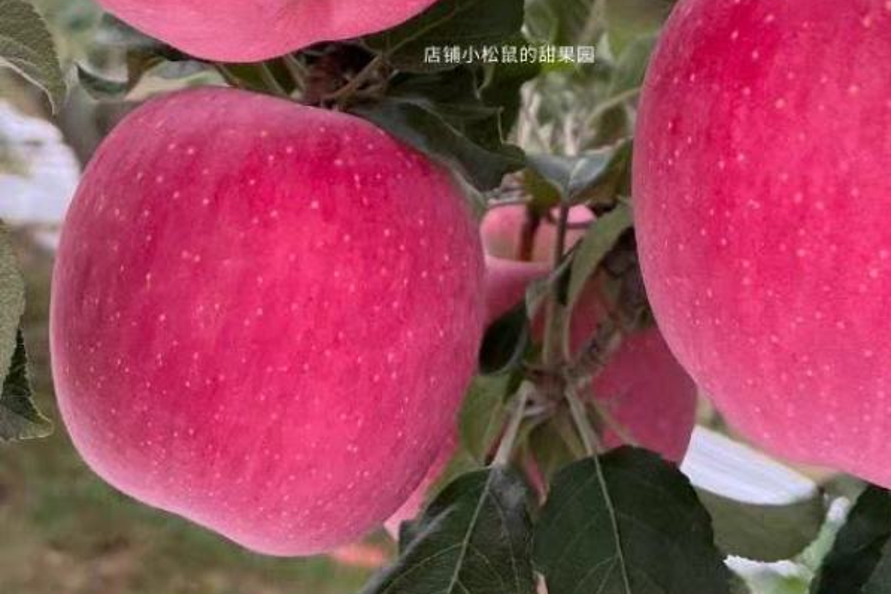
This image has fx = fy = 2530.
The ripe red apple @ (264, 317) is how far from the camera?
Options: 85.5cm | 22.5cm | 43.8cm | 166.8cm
43.8cm
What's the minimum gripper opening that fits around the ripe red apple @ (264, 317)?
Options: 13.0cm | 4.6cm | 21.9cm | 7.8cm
7.8cm
